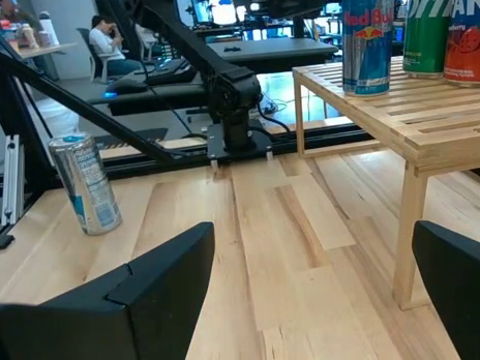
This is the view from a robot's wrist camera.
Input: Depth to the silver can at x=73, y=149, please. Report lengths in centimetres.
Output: 40.7 centimetres
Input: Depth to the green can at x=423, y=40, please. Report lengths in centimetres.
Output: 40.7 centimetres
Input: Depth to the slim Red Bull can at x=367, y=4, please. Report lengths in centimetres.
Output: 32.5 centimetres
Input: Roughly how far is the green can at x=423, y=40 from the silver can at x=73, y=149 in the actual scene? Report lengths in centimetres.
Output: 44.8 centimetres
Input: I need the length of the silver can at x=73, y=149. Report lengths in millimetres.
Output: 135 millimetres
